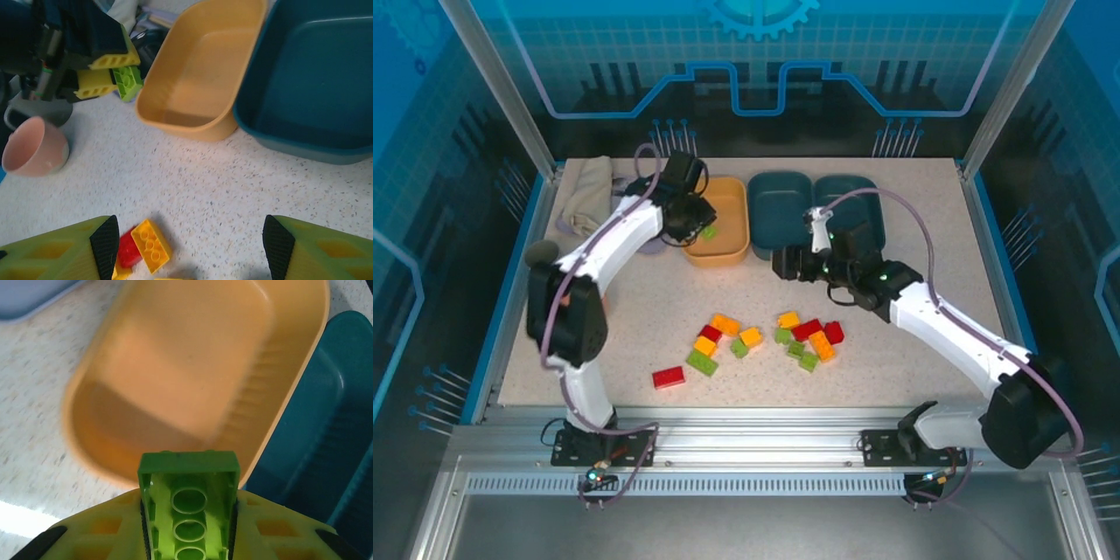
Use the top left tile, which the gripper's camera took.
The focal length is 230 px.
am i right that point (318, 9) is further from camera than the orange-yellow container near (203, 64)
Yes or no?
no

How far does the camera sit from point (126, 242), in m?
around 0.315 meters

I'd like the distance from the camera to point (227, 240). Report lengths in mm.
around 278 millimeters

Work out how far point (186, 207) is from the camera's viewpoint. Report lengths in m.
around 0.318 meters

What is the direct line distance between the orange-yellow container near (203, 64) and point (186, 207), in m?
around 0.250 meters

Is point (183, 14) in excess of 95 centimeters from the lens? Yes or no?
no

